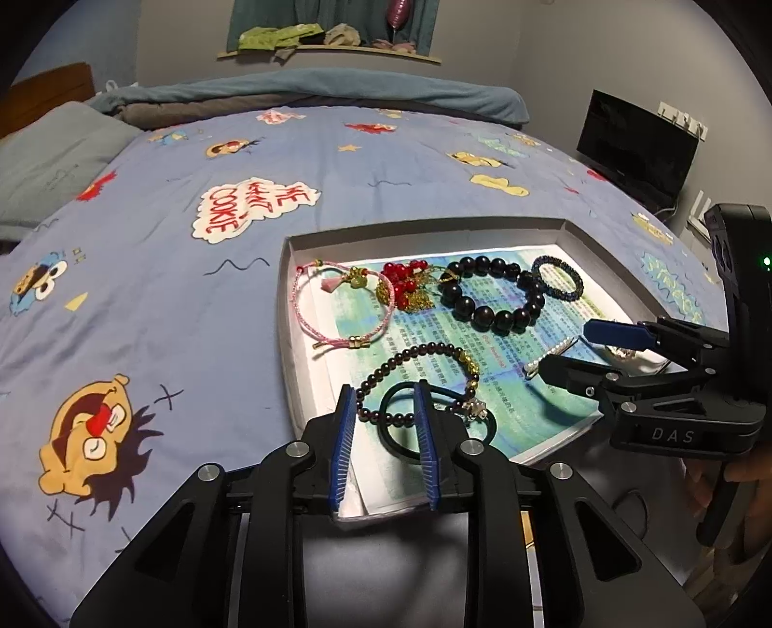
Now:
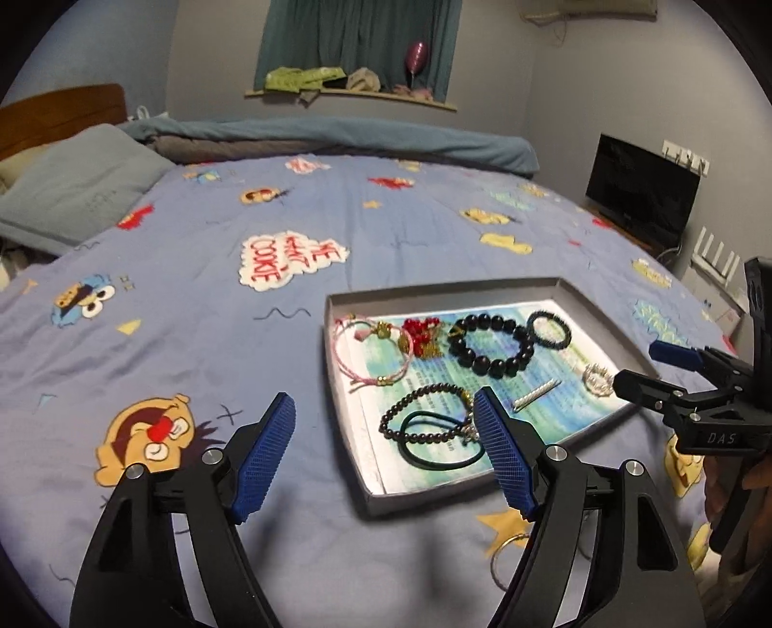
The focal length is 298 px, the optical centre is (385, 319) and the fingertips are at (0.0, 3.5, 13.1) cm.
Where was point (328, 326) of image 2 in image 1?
[288, 276]
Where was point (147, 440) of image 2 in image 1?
[86, 434]
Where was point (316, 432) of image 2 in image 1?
[269, 415]
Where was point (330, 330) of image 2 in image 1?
[289, 281]
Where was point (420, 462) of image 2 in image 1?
[406, 454]
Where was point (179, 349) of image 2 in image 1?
[121, 319]
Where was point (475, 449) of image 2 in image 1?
[482, 432]
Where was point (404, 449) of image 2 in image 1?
[385, 437]
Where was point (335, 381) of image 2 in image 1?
[292, 348]
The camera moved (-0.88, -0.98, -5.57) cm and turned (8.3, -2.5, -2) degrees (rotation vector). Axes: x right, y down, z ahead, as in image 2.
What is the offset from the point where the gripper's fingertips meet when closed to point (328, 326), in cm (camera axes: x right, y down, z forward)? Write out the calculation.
In image 1: (288, 276)
Lens distortion: too large to triangulate
Estimated depth: about 25.0 cm
Right of the camera = (x - centre x) * depth / focal length = (328 - 385) * 25.0 / 298 = -4.8 cm
Down from the camera = (y - centre y) * depth / focal length = (326 - 319) * 25.0 / 298 = 0.6 cm
From the fingertips = (right, down, depth) - fingertips = (-4.8, 0.6, 25.0) - (0.0, 3.5, 13.1) = (-4.8, -2.9, 11.9) cm
If I closed now, would that point be between the fingertips? no
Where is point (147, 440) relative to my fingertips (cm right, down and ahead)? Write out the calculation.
In image 1: (86, 434)
Lens distortion: too large to triangulate
Estimated depth: about 15.5 cm
Right of the camera: about -17.8 cm
Down from the camera: about 9.0 cm
From the fingertips = (right, down, depth) - fingertips = (-17.8, 9.0, 15.5) - (0.0, 3.5, 13.1) = (-17.8, 5.5, 2.4) cm
If I closed now, would that point be between the fingertips? no
